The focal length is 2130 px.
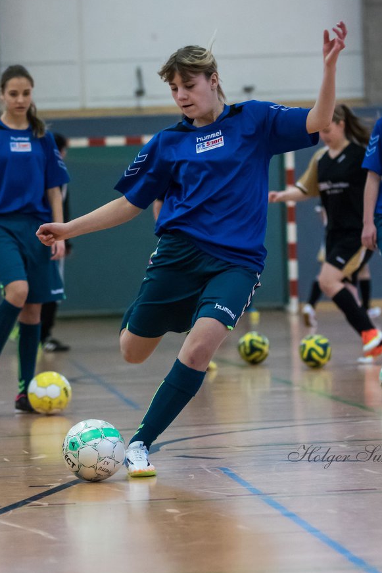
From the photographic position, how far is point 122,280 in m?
26.3

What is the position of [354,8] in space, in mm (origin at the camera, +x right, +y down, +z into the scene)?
(2178, -3706, 28310)

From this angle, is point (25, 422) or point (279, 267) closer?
point (25, 422)

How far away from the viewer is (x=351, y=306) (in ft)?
50.4

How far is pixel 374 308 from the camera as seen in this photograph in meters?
21.9

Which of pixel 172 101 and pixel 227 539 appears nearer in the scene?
pixel 227 539

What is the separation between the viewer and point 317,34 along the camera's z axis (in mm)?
28132

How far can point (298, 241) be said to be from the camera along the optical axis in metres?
27.7

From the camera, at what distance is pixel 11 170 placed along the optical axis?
11269 millimetres

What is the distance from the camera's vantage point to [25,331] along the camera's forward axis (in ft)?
38.4

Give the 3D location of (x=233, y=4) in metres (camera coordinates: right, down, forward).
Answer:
(0.56, -3.73, 28.13)

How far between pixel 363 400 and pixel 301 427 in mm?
1658

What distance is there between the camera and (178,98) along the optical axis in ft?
25.8

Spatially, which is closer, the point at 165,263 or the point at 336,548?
the point at 336,548

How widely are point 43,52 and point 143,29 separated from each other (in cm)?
134

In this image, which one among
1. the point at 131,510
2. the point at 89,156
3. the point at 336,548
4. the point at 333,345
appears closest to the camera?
the point at 336,548

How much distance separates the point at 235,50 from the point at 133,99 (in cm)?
156

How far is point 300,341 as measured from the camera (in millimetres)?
19134

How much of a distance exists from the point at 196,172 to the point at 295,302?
18487 mm

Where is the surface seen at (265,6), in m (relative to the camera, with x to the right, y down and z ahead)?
(0.99, -3.72, 28.19)

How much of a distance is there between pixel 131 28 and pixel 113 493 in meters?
21.2

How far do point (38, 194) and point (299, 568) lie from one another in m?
6.51

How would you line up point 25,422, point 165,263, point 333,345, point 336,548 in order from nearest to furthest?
1. point 336,548
2. point 165,263
3. point 25,422
4. point 333,345
